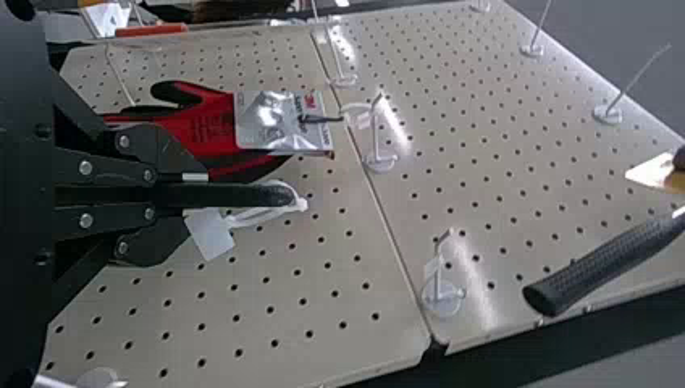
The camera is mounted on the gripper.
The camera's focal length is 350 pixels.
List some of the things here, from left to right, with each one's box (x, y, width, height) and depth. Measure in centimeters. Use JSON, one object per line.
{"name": "red and black glove", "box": [103, 81, 185, 102], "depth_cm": 31.1}
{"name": "red handled tool", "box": [115, 23, 74, 14], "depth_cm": 38.4}
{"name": "white plastic hook", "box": [310, 0, 49, 89], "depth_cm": 51.6}
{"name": "white plastic hook", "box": [364, 92, 35, 81], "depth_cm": 41.0}
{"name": "white plastic hook", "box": [422, 228, 45, 90], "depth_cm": 30.5}
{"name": "white plastic hook", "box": [520, 0, 33, 58], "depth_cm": 56.2}
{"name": "white plastic hook", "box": [593, 44, 79, 82], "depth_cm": 46.1}

